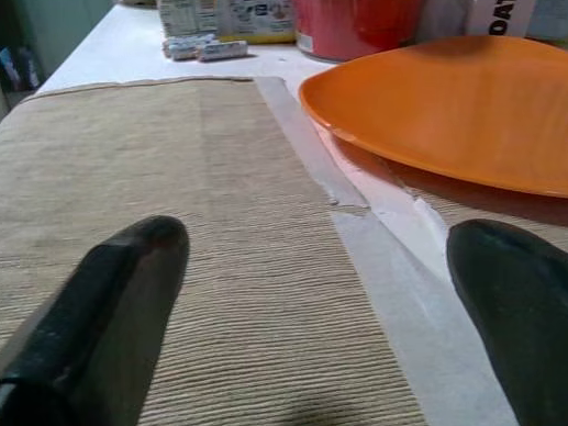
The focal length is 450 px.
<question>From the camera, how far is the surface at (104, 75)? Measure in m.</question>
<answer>0.358 m</answer>
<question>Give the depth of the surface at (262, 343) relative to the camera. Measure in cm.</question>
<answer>13.3 cm</answer>
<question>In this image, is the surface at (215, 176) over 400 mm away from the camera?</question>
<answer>no</answer>
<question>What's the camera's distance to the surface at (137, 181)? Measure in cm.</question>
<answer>21.2 cm</answer>
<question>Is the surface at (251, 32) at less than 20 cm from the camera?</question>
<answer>no</answer>
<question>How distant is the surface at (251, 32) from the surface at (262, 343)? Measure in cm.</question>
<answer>36.4 cm</answer>
